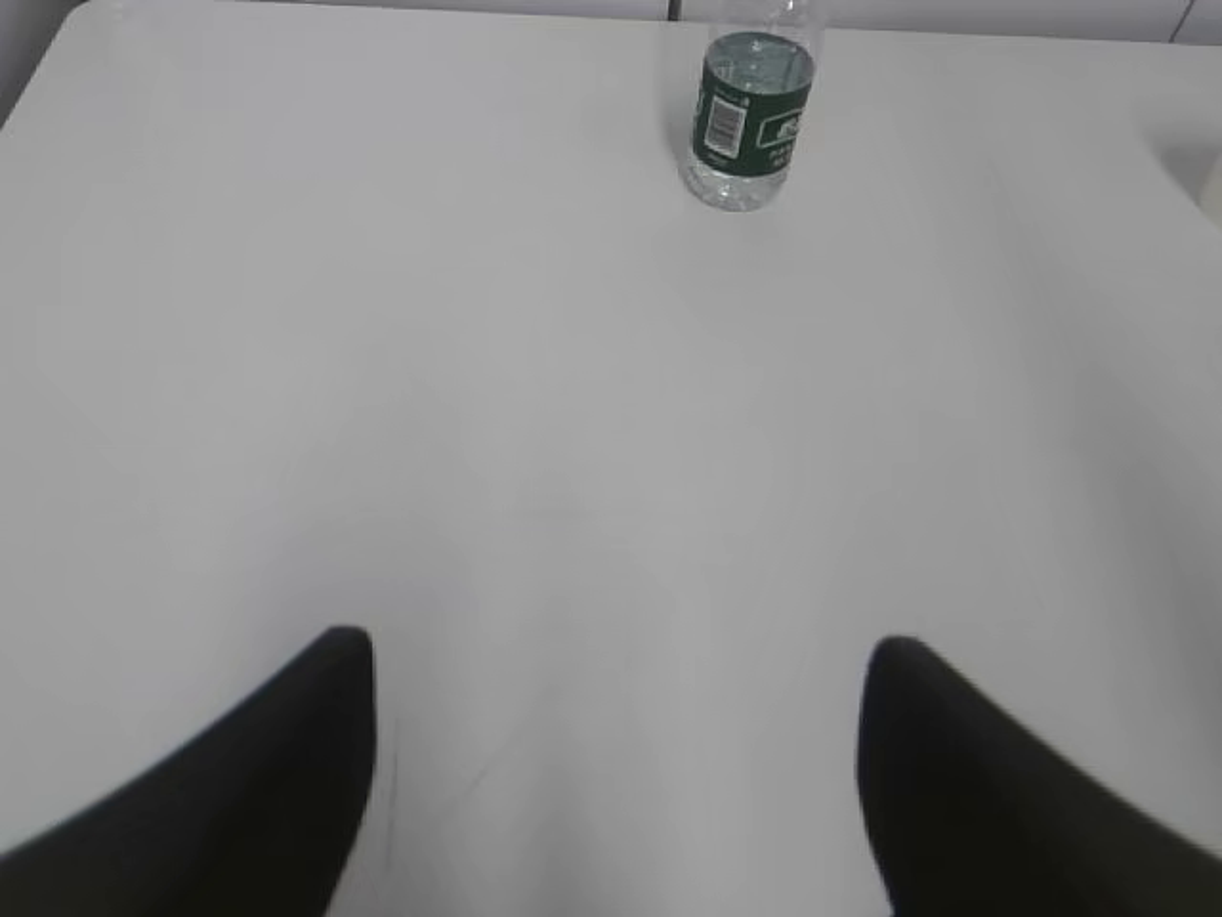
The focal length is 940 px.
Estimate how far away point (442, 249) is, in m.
0.509
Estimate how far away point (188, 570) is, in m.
0.378
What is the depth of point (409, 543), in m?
0.391
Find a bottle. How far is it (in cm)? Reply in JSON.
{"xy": [760, 56], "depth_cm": 48.2}
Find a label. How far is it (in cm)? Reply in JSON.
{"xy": [745, 132], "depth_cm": 50.9}
